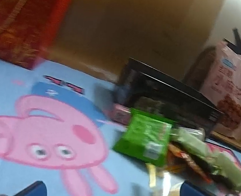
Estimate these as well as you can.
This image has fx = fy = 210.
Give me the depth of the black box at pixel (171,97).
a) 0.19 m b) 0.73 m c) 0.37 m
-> c
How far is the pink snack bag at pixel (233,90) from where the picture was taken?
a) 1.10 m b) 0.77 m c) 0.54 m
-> c
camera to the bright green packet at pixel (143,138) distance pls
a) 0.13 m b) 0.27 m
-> b
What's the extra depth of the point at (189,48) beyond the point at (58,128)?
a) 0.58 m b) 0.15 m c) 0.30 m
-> c
